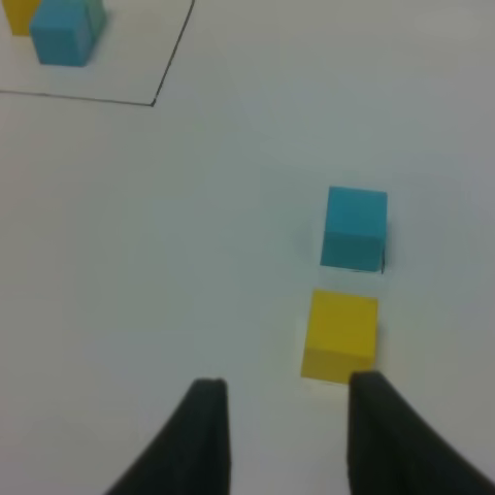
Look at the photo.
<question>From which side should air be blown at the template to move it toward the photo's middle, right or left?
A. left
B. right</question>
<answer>A. left</answer>
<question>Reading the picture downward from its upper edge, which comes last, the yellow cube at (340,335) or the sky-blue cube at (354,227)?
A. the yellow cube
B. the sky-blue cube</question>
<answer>A. the yellow cube</answer>
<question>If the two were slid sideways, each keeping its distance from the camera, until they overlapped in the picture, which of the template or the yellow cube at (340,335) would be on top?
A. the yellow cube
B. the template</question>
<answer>A. the yellow cube</answer>
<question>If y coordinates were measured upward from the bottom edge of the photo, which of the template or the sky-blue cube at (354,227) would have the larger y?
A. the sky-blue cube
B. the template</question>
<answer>B. the template</answer>
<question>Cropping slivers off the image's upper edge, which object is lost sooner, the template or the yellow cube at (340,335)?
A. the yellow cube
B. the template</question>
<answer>B. the template</answer>
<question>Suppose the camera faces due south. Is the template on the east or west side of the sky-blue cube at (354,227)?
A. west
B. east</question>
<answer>B. east</answer>
